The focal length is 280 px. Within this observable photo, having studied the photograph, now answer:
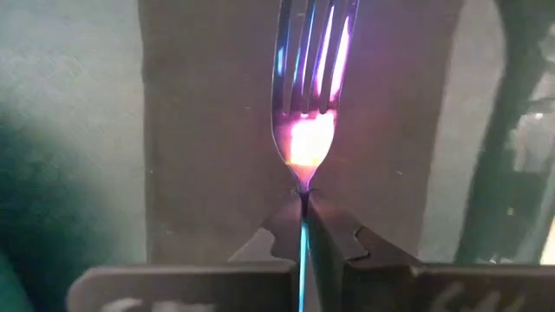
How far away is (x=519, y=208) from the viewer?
113 mm

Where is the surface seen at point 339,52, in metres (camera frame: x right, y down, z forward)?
(0.022, -0.037, 0.101)

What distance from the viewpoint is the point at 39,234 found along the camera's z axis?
126 mm

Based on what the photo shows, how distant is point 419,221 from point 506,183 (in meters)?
0.037

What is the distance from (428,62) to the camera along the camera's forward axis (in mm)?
108

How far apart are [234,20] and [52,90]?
81mm

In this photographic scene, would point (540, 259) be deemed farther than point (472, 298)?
Yes

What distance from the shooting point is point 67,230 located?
4.94 inches

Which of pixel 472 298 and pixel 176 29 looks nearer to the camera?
pixel 472 298

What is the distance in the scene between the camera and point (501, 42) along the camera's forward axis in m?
0.105

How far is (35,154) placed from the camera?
11.9 centimetres

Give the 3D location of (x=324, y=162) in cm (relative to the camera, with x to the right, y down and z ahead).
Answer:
(1.9, 0.3, 11.6)

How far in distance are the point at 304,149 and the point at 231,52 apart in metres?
0.048

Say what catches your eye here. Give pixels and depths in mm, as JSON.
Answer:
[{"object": "fork", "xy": [309, 61], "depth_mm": 101}]

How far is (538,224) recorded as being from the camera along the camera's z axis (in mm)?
108

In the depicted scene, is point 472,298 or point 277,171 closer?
point 472,298

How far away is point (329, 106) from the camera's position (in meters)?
0.104
